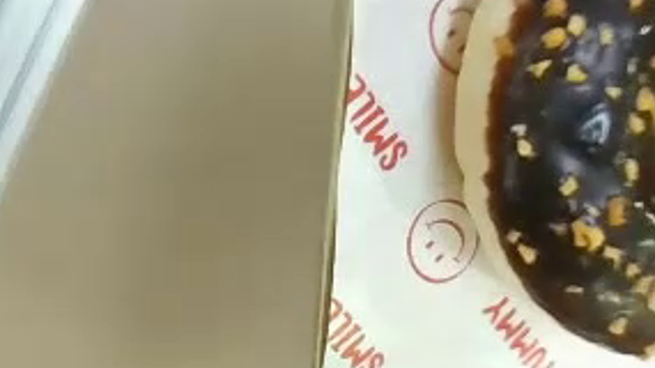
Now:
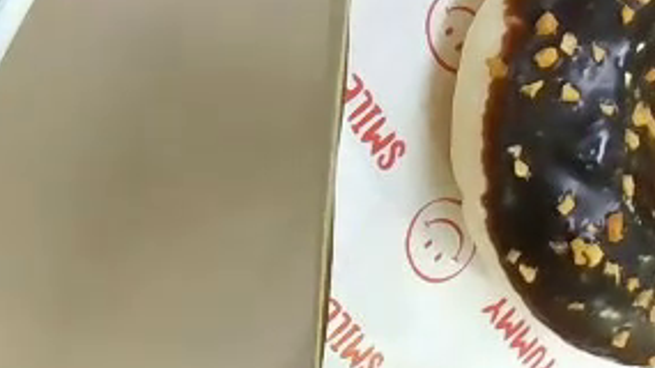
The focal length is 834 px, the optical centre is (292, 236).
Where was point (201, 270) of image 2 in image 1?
[300, 288]
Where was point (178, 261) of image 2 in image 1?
[273, 279]
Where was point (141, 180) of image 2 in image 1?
[228, 187]
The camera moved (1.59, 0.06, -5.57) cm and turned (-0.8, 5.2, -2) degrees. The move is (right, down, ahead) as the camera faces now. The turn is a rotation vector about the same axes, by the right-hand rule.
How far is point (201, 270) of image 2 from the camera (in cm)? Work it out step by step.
Match in image 1: (300, 288)
Lens distortion: small
With the camera's turn undone = (300, 288) rotated by (0.8, -5.2, 2) degrees = (223, 275)
Shift in x = 223 - 201 = 22 px
Pixels from centre = 223 - 292 = -69 px
Depth = (focal length * move right - pixels from centre * move ahead) / shift = (834 * 1.59 - (-69) * (-5.57)) / 22 = (1326.06 - 384.33) / 22 = 941.73 / 22 = 42.8 cm
